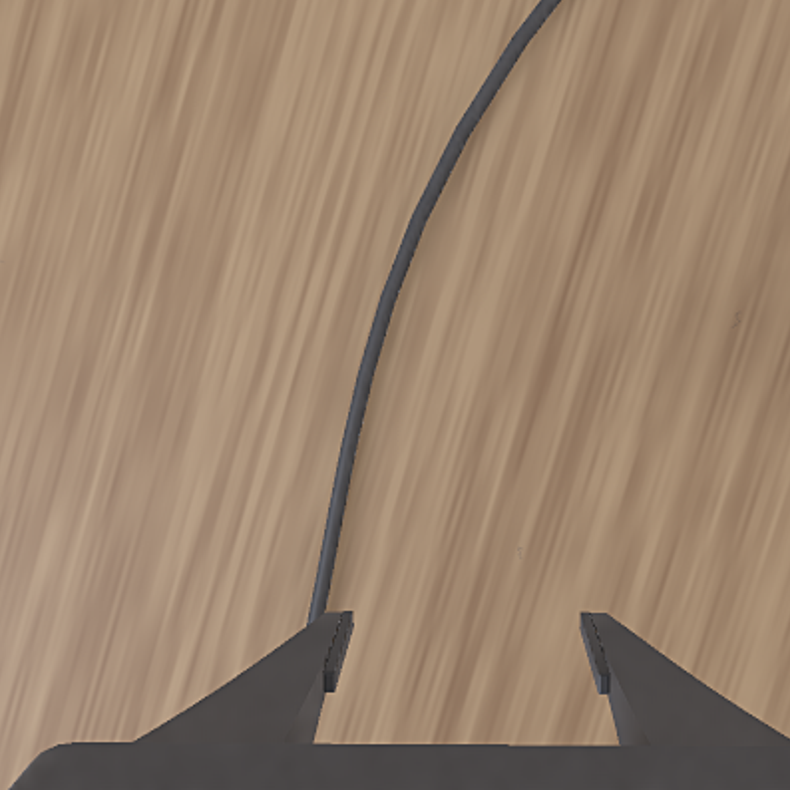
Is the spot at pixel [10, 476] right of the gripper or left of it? Left
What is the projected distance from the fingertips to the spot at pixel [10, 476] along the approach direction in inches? 2.8 inches
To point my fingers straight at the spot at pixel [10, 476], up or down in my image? Up
